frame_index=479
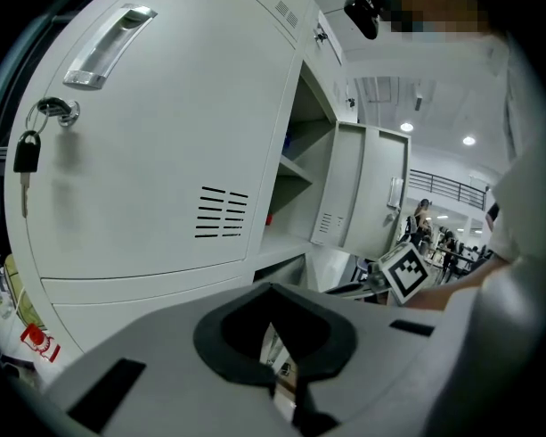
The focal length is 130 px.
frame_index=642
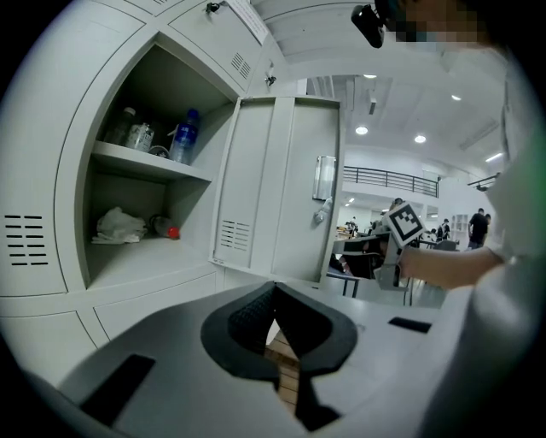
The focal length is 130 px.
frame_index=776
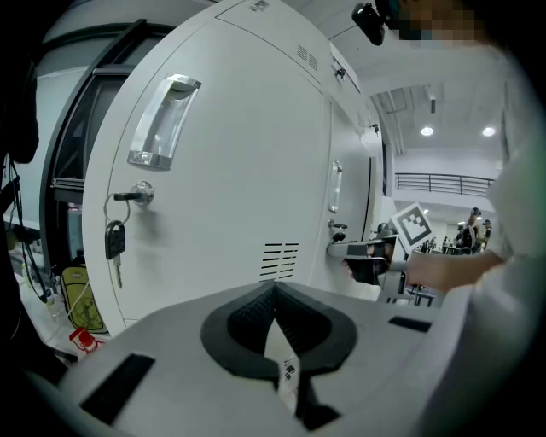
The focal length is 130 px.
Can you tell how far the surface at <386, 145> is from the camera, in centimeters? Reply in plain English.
The scene depth at the surface at <386, 145> is 464.7 centimeters.
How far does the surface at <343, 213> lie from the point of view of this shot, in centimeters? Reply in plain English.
The camera sees the surface at <343, 213> at a depth of 29.2 centimeters.
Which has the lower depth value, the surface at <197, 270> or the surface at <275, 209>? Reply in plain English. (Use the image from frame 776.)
Measured from the camera, the closer of the surface at <197, 270> and the surface at <275, 209> is the surface at <197, 270>.
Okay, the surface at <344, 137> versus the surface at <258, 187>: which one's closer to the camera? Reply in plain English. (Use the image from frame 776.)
Looking at the surface at <344, 137> and the surface at <258, 187>, what sits nearer the lens is the surface at <258, 187>.
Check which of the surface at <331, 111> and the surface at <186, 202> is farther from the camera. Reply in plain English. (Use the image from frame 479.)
Seen from the camera, of the surface at <331, 111> and the surface at <186, 202> the further one is the surface at <331, 111>.
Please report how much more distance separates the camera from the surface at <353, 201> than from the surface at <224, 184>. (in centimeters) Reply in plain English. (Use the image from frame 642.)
The depth of the surface at <353, 201> exceeds that of the surface at <224, 184> by 565.3 centimeters.
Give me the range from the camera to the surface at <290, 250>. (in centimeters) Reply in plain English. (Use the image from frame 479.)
The surface at <290, 250> appears at a camera distance of 32.5 centimeters.
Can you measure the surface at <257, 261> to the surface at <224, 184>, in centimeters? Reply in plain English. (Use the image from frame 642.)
The estimated distance from the surface at <224, 184> to the surface at <257, 261> is 18.8 centimeters.
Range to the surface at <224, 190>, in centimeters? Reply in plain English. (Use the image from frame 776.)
In camera coordinates, the surface at <224, 190> has a depth of 13.0 centimeters.
